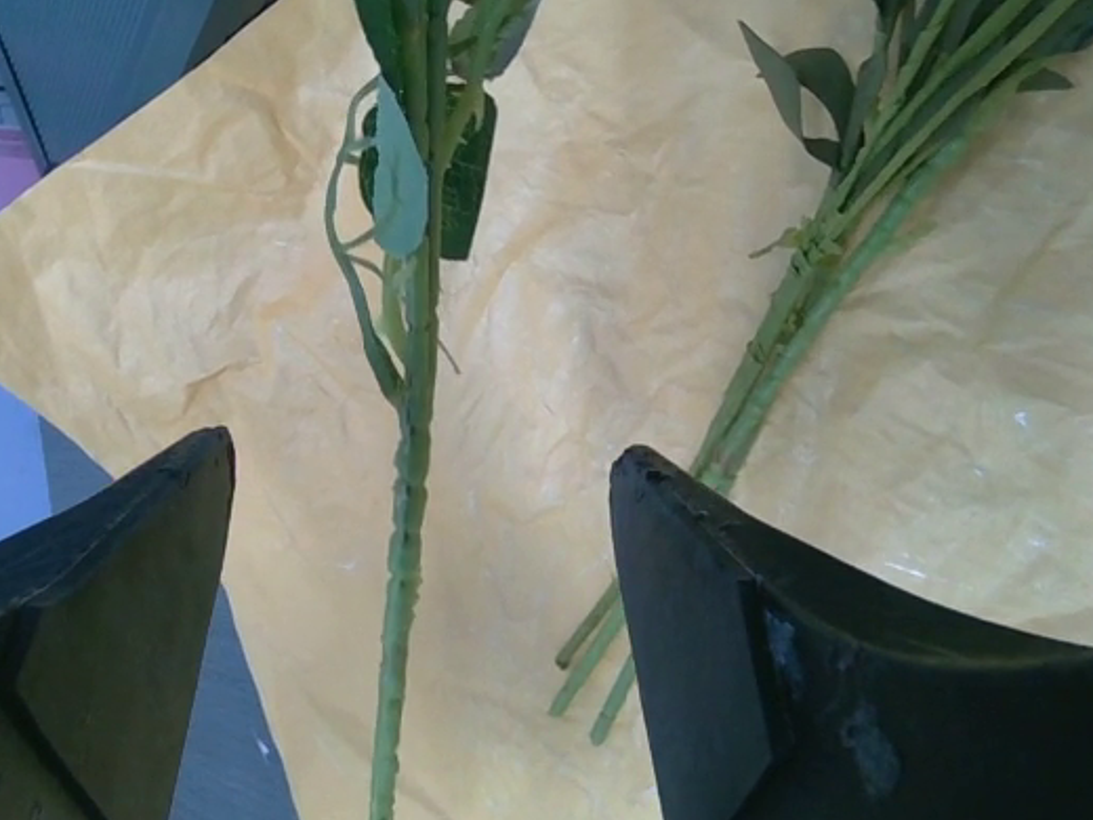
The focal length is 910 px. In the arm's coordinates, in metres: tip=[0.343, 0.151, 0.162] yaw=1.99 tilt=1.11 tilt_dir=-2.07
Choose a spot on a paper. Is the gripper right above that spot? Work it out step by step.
Paper: pixel (1041, 442)
Where the gripper would land: (842, 386)
Gap right in the image ≈ 0.046 m
Gap up in the image ≈ -0.009 m
Image right, in the arm's axes = (cos(yaw), sin(yaw)) = (cos(1.99), sin(1.99)) = (-0.407, 0.913)
Image up, in the arm's axes = (-sin(yaw), cos(yaw)) = (-0.913, -0.407)
Move = gap right × image right + gap up × image up = 0.046 × (-0.407, 0.913) + (-0.009) × (-0.913, -0.407) = (-0.011, 0.046) m
Target = tip + move = (0.343, 0.151) + (-0.011, 0.046) = (0.332, 0.197) m
Length of the move = √((-0.011)² + 0.046²) = 0.047 m
Lined up (within 0.02 m)? 0.047 ≥ 0.02, so no
